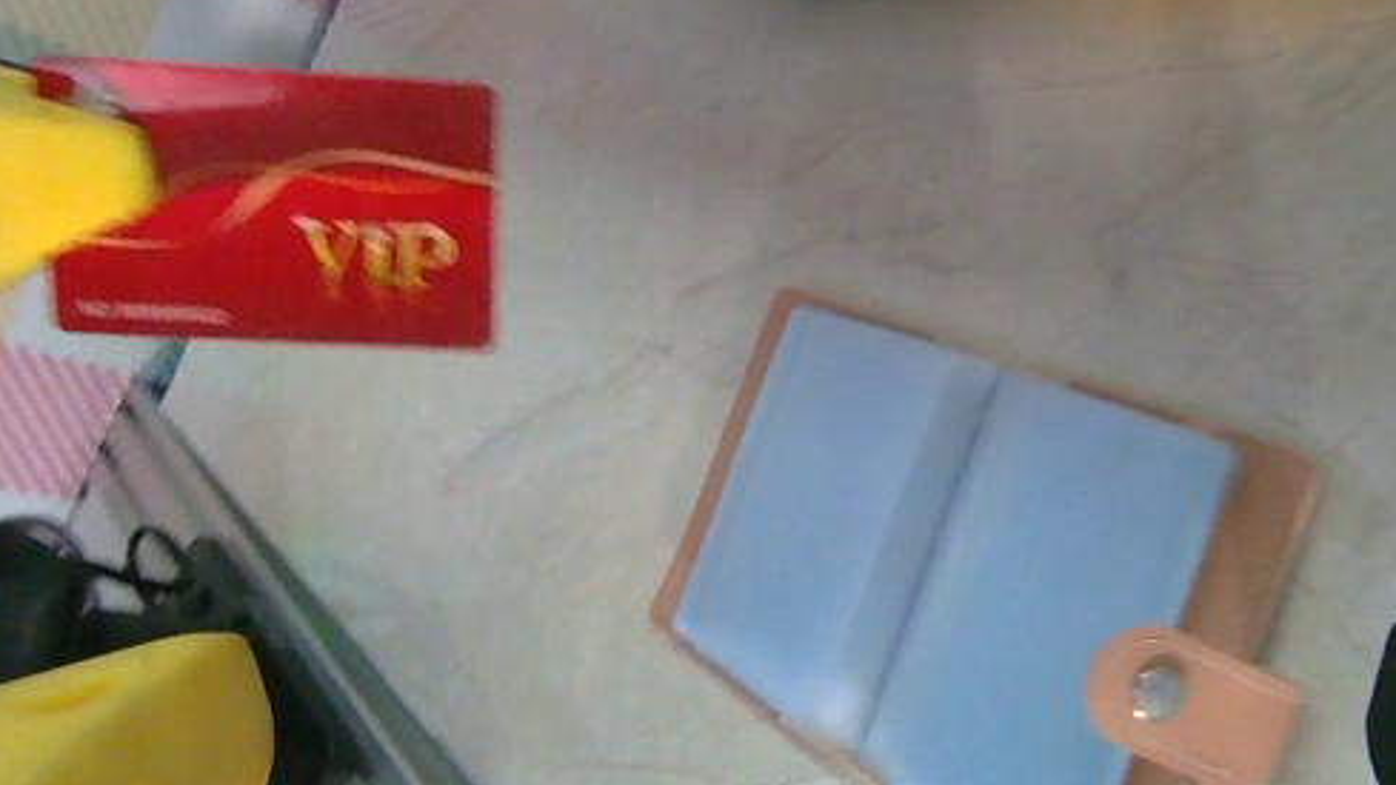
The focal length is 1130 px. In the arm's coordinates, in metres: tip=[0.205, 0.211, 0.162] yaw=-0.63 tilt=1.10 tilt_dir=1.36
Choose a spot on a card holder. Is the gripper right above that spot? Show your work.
Card holder: pixel (1191, 717)
Going straight down, the gripper lands at: (1364, 773)
Gap right in the image ≈ -0.016 m
Gap up in the image ≈ 0.008 m
Image right, in the arm's axes = (cos(yaw), sin(yaw)) = (cos(-0.63), sin(-0.63)) = (0.808, -0.589)
Image up, in the arm's axes = (-sin(yaw), cos(yaw)) = (0.589, 0.808)
Move = gap right × image right + gap up × image up = -0.016 × (0.808, -0.589) + 0.008 × (0.589, 0.808) = (-0.008, 0.016) m
New position = tip + move = (0.205, 0.211) + (-0.008, 0.016) = (0.197, 0.227) m
Distance to move = √((-0.008)² + 0.016²) = 0.018 m
Lined up (within 0.02 m)? 0.018 < 0.02, so yes
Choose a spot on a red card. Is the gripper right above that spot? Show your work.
Red card: pixel (329, 212)
Going straight down, the gripper lands at: (1364, 773)
Gap right in the image ≈ -0.124 m
Gap up in the image ≈ 0.097 m
Image right, in the arm's axes = (cos(yaw), sin(yaw)) = (cos(-0.63), sin(-0.63)) = (0.808, -0.589)
Image up, in the arm's axes = (-sin(yaw), cos(yaw)) = (0.589, 0.808)
Move = gap right × image right + gap up × image up = -0.124 × (0.808, -0.589) + 0.097 × (0.589, 0.808) = (-0.043, 0.151) m
New position = tip + move = (0.205, 0.211) + (-0.043, 0.151) = (0.162, 0.362) m
Distance to move = √((-0.043)² + 0.151²) = 0.157 m
Lined up (within 0.02 m)? 0.157 ≥ 0.02, so no
